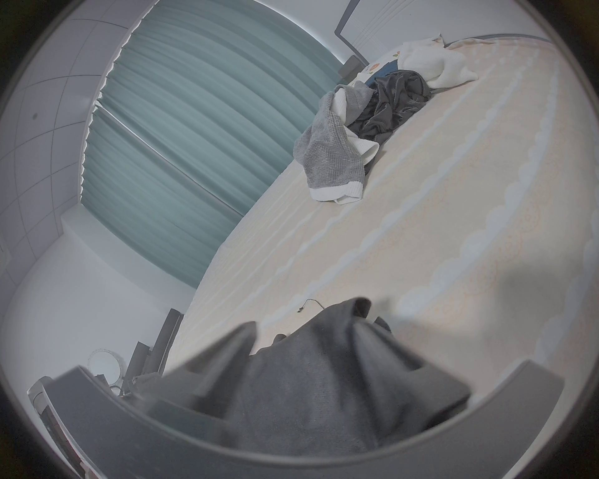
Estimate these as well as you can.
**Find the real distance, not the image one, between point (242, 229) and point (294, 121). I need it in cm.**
102.8 centimetres

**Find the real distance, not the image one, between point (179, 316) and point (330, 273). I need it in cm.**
263.6 centimetres

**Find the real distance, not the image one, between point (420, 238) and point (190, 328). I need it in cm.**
82.4 centimetres

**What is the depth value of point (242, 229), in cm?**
Point (242, 229) sits about 89.9 centimetres away.

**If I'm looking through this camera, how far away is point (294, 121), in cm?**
About 118.8 centimetres from the camera.

